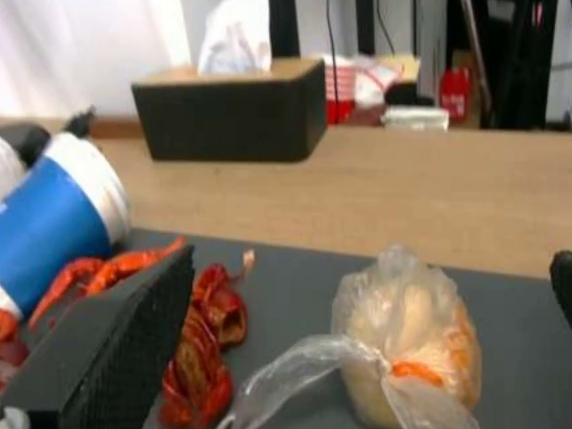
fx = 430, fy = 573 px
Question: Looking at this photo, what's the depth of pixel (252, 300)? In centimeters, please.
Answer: 34 centimeters

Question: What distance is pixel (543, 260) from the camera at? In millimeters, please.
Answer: 312 millimeters

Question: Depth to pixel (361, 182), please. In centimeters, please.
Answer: 46 centimeters

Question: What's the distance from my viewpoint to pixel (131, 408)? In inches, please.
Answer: 4 inches

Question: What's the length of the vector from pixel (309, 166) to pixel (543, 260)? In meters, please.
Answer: 0.27 meters

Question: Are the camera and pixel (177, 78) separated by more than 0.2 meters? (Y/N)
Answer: Y

